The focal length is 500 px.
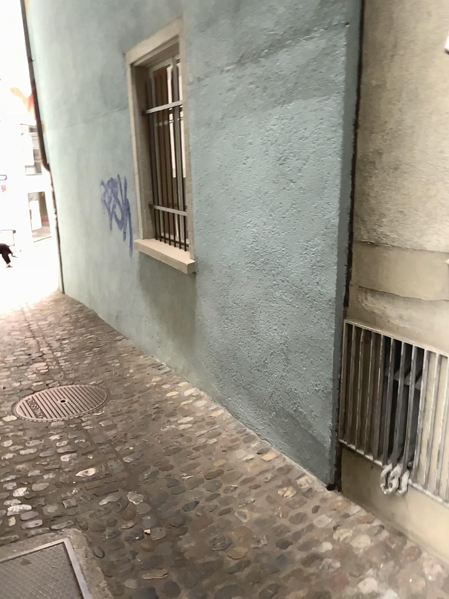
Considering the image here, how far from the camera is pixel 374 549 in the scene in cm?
210

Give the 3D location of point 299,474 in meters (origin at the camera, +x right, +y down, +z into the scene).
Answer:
(0.41, 0.98, 2.67)

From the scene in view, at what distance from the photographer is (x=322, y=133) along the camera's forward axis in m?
2.16

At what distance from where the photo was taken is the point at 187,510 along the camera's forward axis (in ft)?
8.09

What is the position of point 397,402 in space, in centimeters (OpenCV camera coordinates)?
(74, 46, 211)

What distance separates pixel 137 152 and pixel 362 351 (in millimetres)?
3135

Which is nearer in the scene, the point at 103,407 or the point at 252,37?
the point at 252,37

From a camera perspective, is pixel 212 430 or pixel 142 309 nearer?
pixel 212 430

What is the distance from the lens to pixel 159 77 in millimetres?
4145

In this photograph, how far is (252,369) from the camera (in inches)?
122

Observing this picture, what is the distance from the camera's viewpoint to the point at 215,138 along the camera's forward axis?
3.14m

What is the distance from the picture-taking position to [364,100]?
2.02m

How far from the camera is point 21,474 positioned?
9.34ft

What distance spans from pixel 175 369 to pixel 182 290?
0.76m

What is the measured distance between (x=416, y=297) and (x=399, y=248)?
0.20 meters

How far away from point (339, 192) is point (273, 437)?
1553mm

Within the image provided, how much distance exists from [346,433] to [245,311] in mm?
988

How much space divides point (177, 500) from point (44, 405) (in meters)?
1.75

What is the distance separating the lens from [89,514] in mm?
2467

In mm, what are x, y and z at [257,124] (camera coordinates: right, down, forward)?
(180, -900, 2652)

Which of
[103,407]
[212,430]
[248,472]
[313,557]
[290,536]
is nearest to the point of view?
[313,557]

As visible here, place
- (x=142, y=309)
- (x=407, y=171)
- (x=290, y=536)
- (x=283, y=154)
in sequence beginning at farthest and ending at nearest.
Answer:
1. (x=142, y=309)
2. (x=283, y=154)
3. (x=290, y=536)
4. (x=407, y=171)

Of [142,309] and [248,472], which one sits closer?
[248,472]
